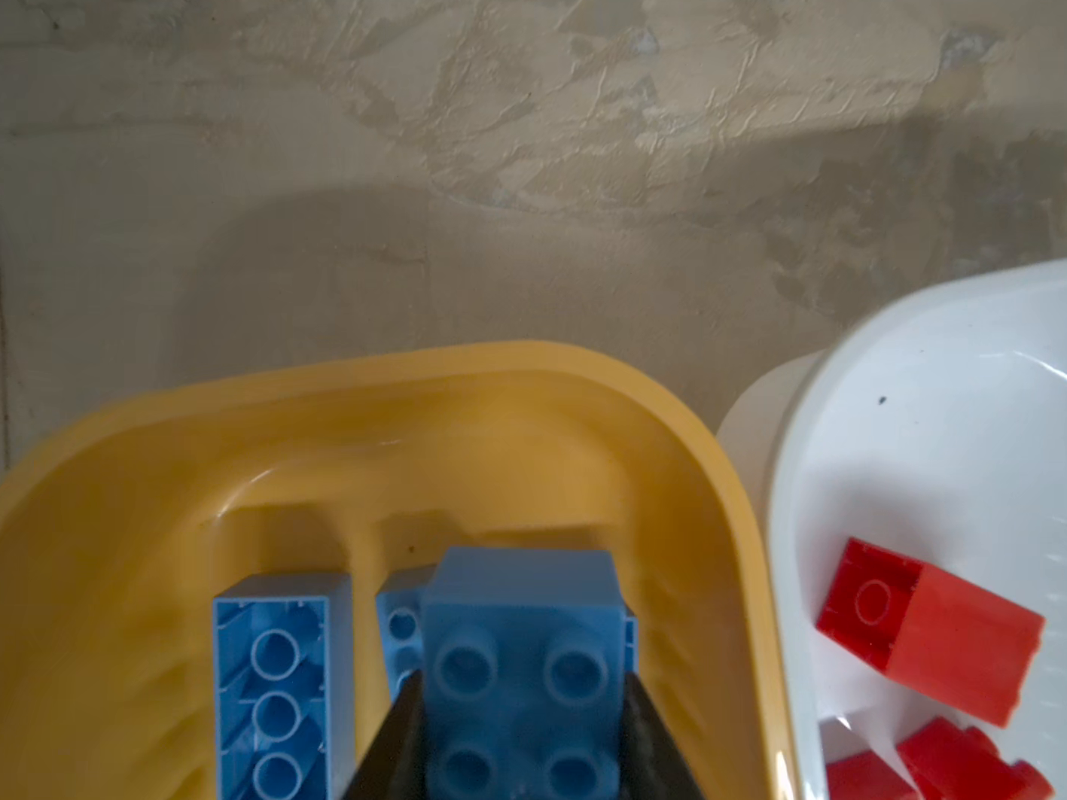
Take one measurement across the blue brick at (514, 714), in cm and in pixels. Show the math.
Physical size ≈ 3.0 cm
Opposite edges: (426, 714), (620, 714)
Apparent size = 620 - 426 = 194 px
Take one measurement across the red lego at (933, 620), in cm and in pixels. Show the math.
Physical size ≈ 3.2 cm
Opposite edges: (905, 685), (953, 575)
Apparent size = sqrt((953 - 905)^2 + (685 - 575)^2) = 120 px
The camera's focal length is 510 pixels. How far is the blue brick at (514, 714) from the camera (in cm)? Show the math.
Distance = focal length * physical size / apparent size = 510 * 3.0 / 194 = 7.9 cm
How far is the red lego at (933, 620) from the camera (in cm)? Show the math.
Distance = focal length * physical size / apparent size = 510 * 3.2 / 120 = 13.6 cm
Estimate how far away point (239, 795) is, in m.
0.141
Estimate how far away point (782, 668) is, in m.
0.103
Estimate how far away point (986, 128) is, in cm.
17.3
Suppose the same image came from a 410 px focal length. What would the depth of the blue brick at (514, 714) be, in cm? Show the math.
Distance = focal length * physical size / apparent size = 410 * 3.0 / 194 = 6.3 cm
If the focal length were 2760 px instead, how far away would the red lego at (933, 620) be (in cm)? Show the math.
Distance = focal length * physical size / apparent size = 2760 * 3.2 / 120 = 73.6 cm
